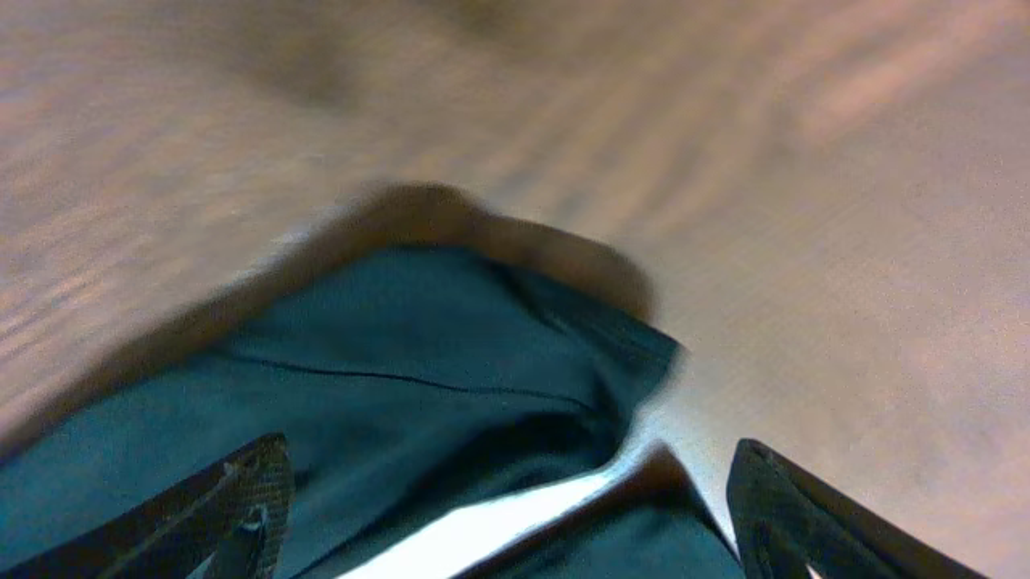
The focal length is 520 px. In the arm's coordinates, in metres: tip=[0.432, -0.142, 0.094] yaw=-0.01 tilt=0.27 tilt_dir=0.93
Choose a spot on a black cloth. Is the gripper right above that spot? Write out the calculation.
Black cloth: at (448, 380)
Where the gripper would land: (466, 322)
Error right in the picture: about -0.008 m
Error up in the picture: about -0.023 m
Picture right, in the arm's axes = (cos(yaw), sin(yaw)) = (cos(-0.01), sin(-0.01)) = (1.000, -0.010)
Picture up, in the arm's axes = (-sin(yaw), cos(yaw)) = (0.010, 1.000)
Move = error right * picture right + error up * picture up = -0.008 * (1.000, -0.010) + (-0.023) * (0.010, 1.000) = (-0.008, -0.023) m
Goal = tip + move = (0.432, -0.142) + (-0.008, -0.023) = (0.424, -0.165) m
Length of the move = sqrt((-0.008)^2 + (-0.023)^2) = 0.024 m
Lined up (within 0.02 m)? 0.024 >= 0.02, so no
